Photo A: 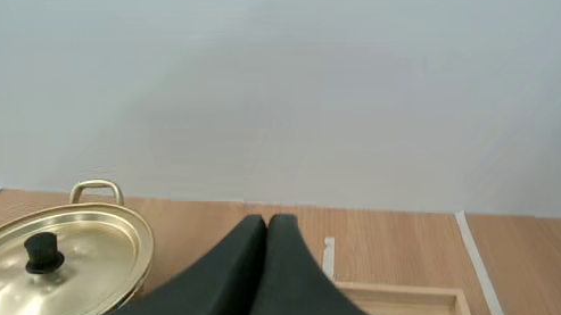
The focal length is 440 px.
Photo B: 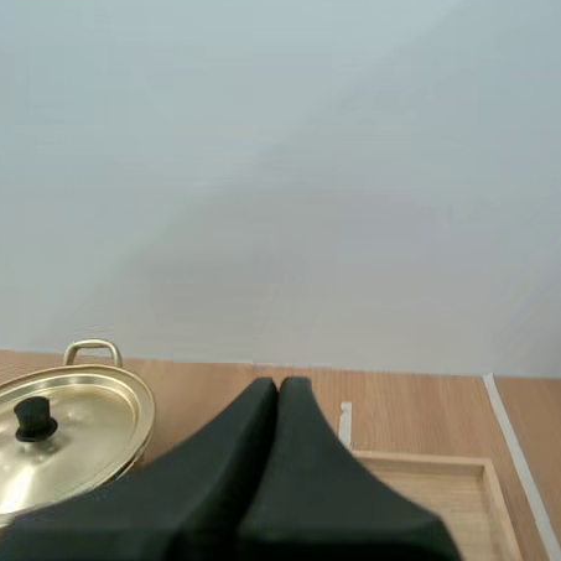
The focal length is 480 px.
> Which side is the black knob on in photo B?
Left.
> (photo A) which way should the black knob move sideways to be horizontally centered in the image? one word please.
Right.
